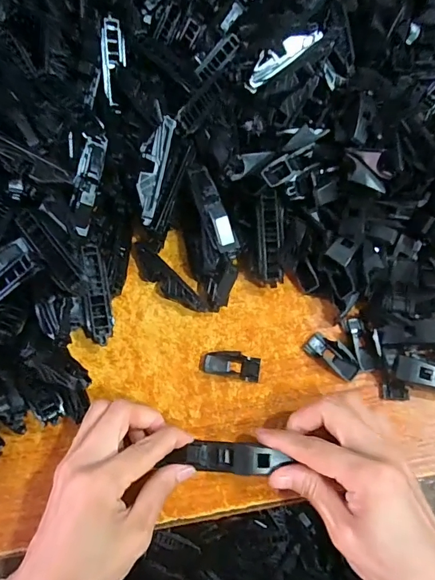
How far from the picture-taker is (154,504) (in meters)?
0.259

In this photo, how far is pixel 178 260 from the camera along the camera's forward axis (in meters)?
0.361

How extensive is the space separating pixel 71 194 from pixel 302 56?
222mm

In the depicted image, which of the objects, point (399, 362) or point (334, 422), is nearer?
point (334, 422)

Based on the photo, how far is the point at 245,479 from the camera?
28.6 cm

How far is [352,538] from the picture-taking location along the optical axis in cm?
23.3

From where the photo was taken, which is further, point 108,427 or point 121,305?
point 121,305

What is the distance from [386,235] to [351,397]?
130 millimetres

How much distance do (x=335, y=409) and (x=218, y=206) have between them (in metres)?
0.168

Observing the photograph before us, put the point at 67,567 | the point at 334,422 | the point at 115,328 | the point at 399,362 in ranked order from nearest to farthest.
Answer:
the point at 67,567
the point at 334,422
the point at 399,362
the point at 115,328

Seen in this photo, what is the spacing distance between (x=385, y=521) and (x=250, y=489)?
9.0 cm

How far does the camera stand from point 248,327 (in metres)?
0.334

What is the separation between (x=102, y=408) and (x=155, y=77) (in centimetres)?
28.1

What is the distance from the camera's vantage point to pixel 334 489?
0.250 meters

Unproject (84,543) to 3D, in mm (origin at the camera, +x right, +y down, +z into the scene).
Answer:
(-71, 135, 227)

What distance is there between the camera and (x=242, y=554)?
0.601 metres

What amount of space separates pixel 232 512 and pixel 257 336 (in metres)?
0.123

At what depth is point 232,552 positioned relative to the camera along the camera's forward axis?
60.2 centimetres

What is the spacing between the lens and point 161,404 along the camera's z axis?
311mm

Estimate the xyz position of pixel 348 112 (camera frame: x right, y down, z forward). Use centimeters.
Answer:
(10.5, -14.2, 34.0)

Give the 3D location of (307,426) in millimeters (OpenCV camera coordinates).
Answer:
(58, 88, 273)

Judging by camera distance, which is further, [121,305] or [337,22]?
[337,22]

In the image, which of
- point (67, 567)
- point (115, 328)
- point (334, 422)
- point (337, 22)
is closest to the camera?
point (67, 567)
